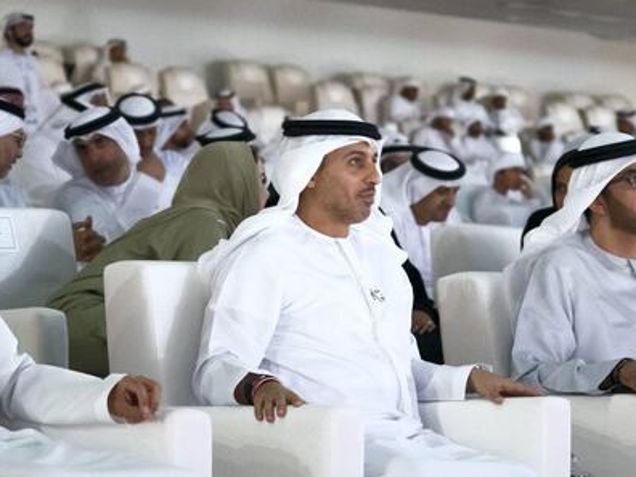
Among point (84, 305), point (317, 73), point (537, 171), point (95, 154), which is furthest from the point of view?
point (317, 73)

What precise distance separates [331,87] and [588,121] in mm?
3056

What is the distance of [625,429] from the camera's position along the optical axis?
161 inches

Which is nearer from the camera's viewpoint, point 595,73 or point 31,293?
point 31,293

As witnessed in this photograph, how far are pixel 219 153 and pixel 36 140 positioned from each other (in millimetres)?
3332

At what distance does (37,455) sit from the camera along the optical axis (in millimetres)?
3231

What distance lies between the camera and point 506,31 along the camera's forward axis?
17.2m

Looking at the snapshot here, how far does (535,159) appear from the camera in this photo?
50.0ft

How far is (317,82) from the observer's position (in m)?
15.1

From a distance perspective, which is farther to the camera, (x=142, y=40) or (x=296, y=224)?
(x=142, y=40)

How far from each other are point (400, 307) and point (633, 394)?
55 centimetres

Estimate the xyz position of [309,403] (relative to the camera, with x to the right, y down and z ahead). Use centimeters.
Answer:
(-2, 32, 354)

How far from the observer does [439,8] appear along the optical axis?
15837mm

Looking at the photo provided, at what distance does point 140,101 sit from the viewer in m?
7.72

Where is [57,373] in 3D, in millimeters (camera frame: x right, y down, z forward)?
(-500, 259, 3561)

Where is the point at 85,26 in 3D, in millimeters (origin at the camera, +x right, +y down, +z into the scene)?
(-1772, -1620, 14177)

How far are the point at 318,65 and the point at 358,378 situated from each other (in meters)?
11.9

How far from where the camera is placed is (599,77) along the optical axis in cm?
1816

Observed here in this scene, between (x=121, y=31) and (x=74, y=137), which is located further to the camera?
(x=121, y=31)

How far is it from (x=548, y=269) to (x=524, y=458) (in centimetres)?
71

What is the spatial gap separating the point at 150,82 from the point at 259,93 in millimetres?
1629

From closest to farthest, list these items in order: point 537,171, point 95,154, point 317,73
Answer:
point 95,154
point 537,171
point 317,73

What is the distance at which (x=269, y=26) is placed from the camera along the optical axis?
15.3 meters
